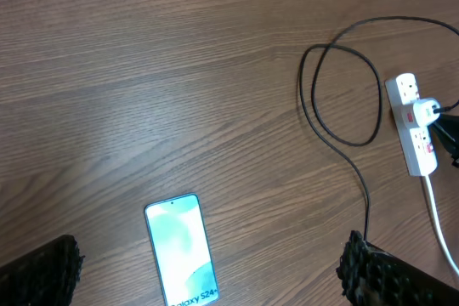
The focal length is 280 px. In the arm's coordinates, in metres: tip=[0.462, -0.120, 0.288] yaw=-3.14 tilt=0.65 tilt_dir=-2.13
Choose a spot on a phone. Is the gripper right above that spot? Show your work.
Phone: pixel (172, 215)
Spot straight below the gripper: (132, 194)
Gap right in the picture ≈ 0.054 m
Gap up in the picture ≈ -0.029 m
Picture right, in the arm's axes = (cos(yaw), sin(yaw)) = (cos(-3.14), sin(-3.14)) = (-1.000, -0.002)
Picture up, in the arm's axes = (-sin(yaw), cos(yaw)) = (0.002, -1.000)
Move = gap right · picture right + gap up · picture up = 0.054 · (-1.000, -0.002) + (-0.029) · (0.002, -1.000) = (-0.054, 0.029) m
New position = tip + move = (0.462, -0.120) + (-0.054, 0.029) = (0.408, -0.091) m
Length of the move = √((-0.054)² + 0.029²) = 0.061 m
Lined up (within 0.02 m)? 0.061 ≥ 0.02, so no
